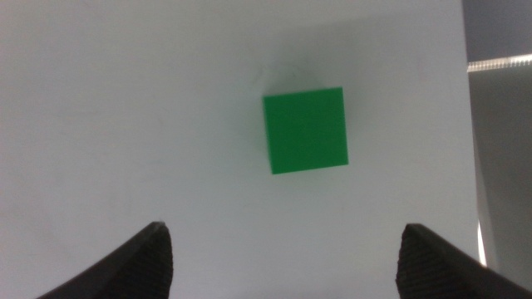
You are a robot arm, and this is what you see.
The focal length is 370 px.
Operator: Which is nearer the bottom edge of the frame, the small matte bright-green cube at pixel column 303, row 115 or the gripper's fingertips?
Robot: The gripper's fingertips
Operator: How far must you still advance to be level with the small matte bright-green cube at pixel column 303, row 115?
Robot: About 4.7 in
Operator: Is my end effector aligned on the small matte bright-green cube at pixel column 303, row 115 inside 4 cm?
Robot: Yes
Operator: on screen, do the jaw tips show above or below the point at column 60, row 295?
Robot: Above
